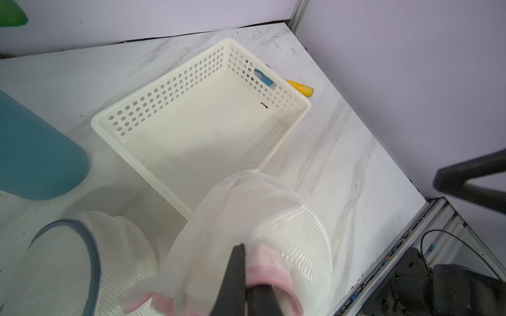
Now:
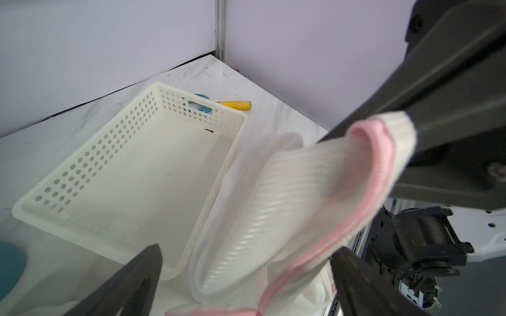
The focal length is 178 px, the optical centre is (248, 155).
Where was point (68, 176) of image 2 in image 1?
[136, 106]
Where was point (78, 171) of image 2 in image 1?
[145, 104]
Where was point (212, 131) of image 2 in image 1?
[266, 107]
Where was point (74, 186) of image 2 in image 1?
[138, 117]
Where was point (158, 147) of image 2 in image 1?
[214, 104]
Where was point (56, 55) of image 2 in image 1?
out of view
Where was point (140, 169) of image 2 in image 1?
[194, 121]
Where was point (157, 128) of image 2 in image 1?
[217, 86]
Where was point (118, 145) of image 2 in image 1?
[181, 90]
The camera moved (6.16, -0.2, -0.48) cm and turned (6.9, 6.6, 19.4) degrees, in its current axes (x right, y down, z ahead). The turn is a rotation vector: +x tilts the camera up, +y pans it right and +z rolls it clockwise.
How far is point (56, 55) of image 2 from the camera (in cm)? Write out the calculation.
Match in image 1: out of view, so can't triangulate
Estimated depth ~ 38.6 cm
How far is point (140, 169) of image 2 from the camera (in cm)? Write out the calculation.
Match in image 1: (194, 121)
Lens distortion: small
With the camera's turn undone = (194, 121) rotated by (-6.9, -6.6, -19.4) degrees = (167, 165)
Parallax in x = 167 - 140 = 27 px
Pixels from centre = 167 - 248 = -81 px
Depth = (focal length * move right - pixels from centre * move ahead) / parallax = (178 * 6.16 - (-81) * (-0.48)) / 27 = (1096.48 - 38.88) / 27 = 1057.6 / 27 = 39.2 cm
